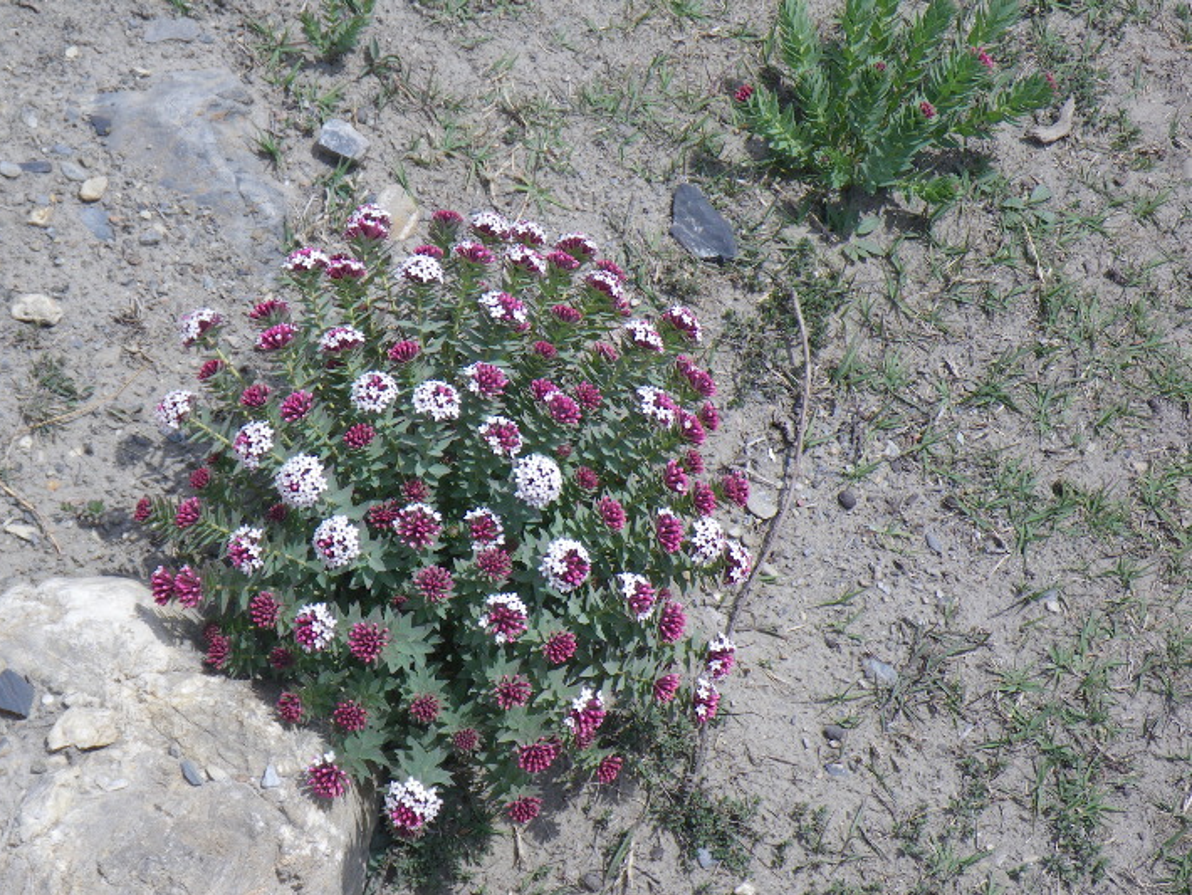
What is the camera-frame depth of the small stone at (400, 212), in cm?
214.4
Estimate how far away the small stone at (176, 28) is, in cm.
227.6
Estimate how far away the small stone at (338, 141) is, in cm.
219.2
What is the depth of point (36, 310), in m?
2.068
